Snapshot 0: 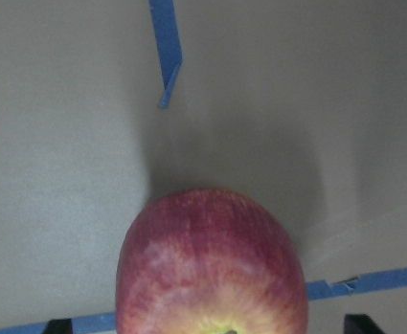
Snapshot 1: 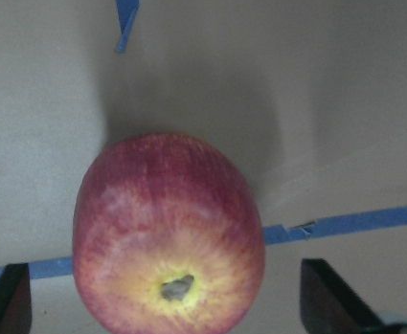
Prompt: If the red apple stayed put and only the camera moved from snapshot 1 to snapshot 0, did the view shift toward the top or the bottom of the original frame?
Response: the top

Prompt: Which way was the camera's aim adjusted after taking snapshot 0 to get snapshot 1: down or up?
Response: down

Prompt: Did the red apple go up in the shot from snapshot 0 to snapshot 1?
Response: yes

